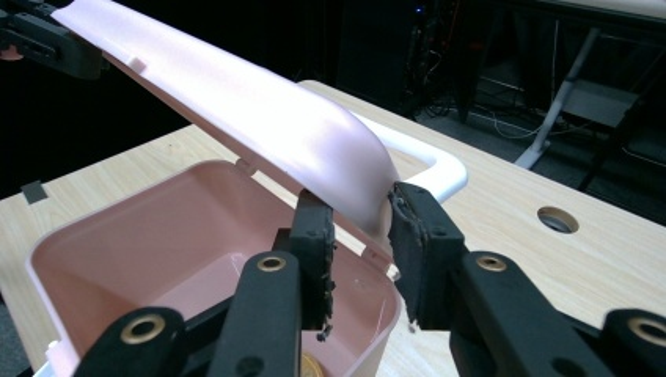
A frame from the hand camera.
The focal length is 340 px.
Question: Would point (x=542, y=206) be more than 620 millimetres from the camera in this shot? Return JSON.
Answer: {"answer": false}

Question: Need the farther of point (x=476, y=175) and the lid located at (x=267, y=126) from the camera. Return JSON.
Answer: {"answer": "point (x=476, y=175)"}

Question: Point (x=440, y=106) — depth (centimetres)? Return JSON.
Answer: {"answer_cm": 206.7}

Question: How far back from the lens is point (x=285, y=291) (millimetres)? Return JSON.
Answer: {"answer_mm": 60}

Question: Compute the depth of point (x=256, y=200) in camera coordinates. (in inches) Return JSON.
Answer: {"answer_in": 11.9}

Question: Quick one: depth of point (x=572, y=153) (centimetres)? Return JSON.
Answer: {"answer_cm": 169.5}

